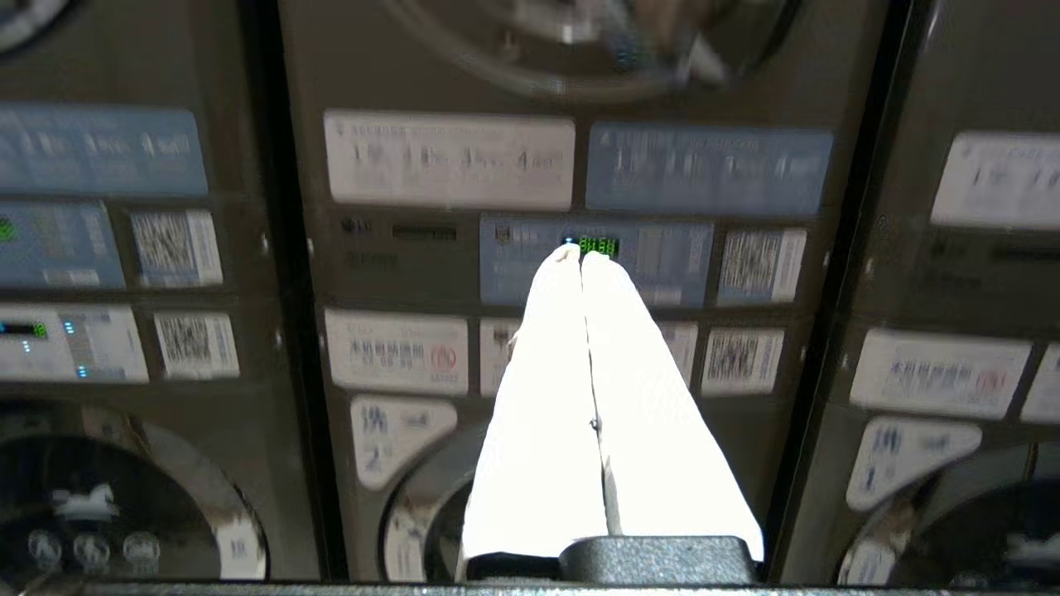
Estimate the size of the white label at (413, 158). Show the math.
Physical span: about 28.0 cm
Edge pixels: (327, 155), (573, 165)
Span in pixels = sqrt((573 - 327)^2 + (165 - 155)^2) = 246 px
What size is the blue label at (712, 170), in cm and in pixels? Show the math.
Physical span: about 28.0 cm
Edge pixels: (588, 166), (824, 174)
Span in pixels = sqrt((824 - 588)^2 + (174 - 166)^2) = 236 px
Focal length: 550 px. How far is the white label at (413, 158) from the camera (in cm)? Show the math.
Distance = focal length * physical span / span in pixels = 550 * 28.0 / 246 = 62.6 cm
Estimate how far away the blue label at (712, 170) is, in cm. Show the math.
Distance = focal length * physical span / span in pixels = 550 * 28.0 / 236 = 65.3 cm
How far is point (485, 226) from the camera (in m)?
0.648
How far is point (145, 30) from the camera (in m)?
0.589
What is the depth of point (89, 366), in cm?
72.6
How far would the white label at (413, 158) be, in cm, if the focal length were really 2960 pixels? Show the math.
Distance = focal length * physical span / span in pixels = 2960 * 28.0 / 246 = 336.9 cm
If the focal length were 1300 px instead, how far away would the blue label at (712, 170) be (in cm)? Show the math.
Distance = focal length * physical span / span in pixels = 1300 * 28.0 / 236 = 154.2 cm
